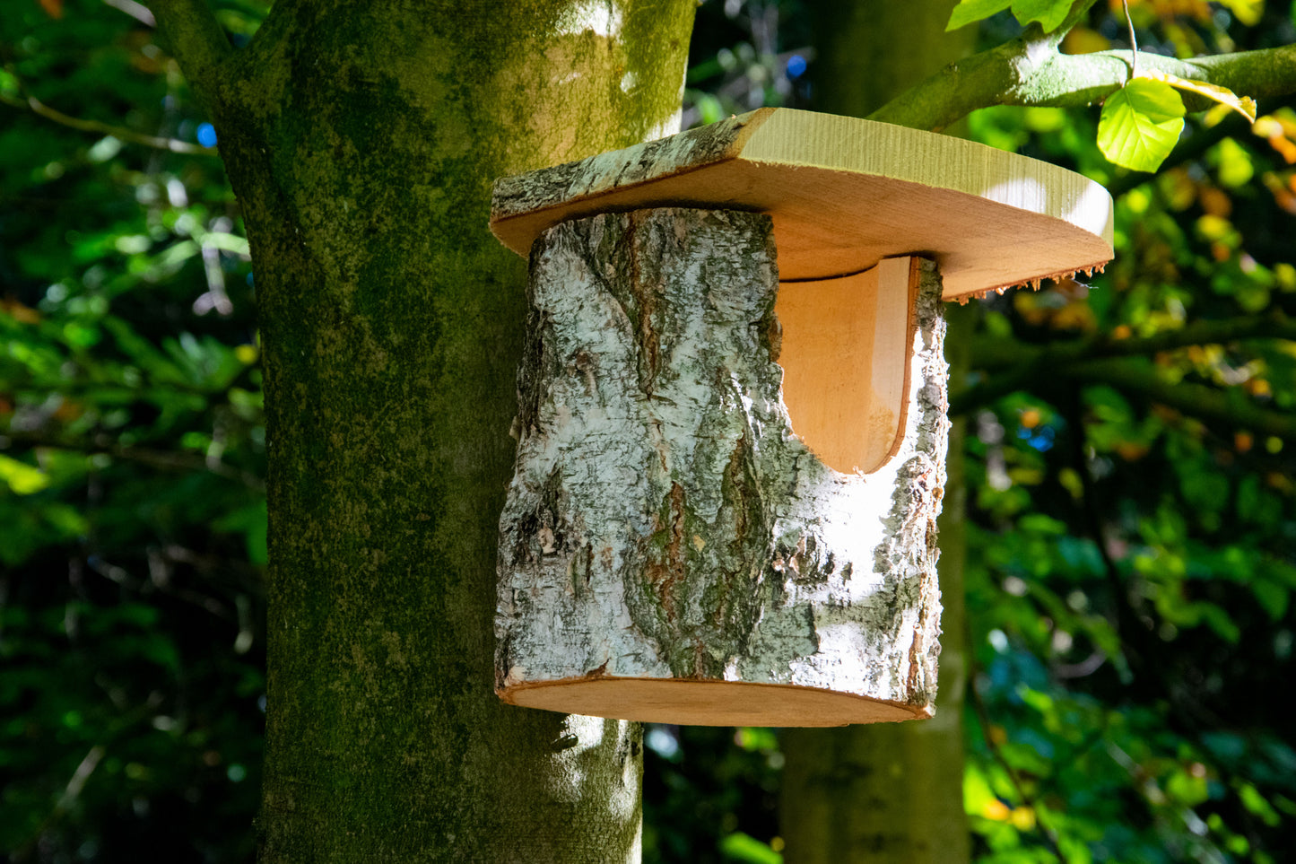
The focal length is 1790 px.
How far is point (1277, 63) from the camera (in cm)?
82.8
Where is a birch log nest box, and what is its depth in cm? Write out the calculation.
Location: (751, 410)
Opposite edges: (616, 716), (880, 125)
Size in pixels = sqrt((880 - 616)^2 + (716 - 125)^2) = 647 px
Actual size ≈ 25.1 cm
Depth = focal length * actual size / size in pixels = 1790 * 25.1 / 647 = 69.4 cm
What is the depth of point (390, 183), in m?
0.762
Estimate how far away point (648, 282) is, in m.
0.695
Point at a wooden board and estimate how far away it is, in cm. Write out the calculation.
Location: (839, 196)
Opposite edges: (501, 180), (1108, 222)
Size in pixels = sqrt((1108 - 501)^2 + (222 - 180)^2) = 608 px
Actual size ≈ 23.5 cm
Depth = focal length * actual size / size in pixels = 1790 * 23.5 / 608 = 69.2 cm
